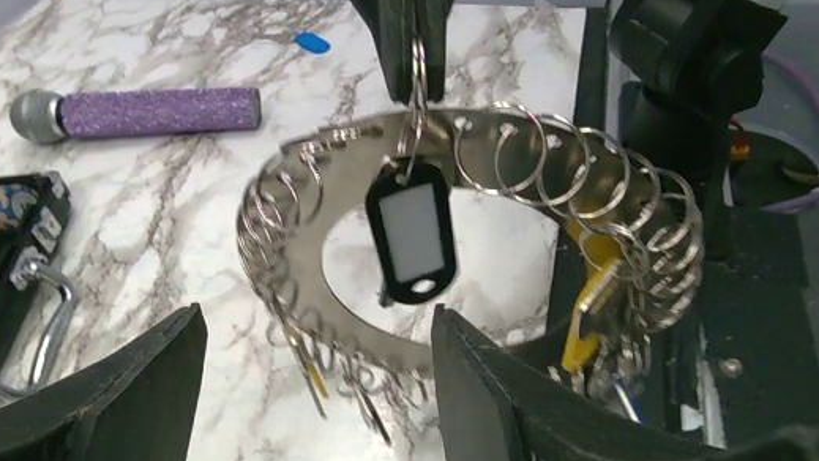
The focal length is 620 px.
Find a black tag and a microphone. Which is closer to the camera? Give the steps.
Black tag: at (407, 207), depth ≈ 15.7 cm
Microphone: at (46, 117), depth ≈ 57.0 cm
Depths: 15.7 < 57.0
Closer: black tag
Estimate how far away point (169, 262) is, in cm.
47.1
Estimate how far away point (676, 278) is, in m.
0.166
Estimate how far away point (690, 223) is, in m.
0.160
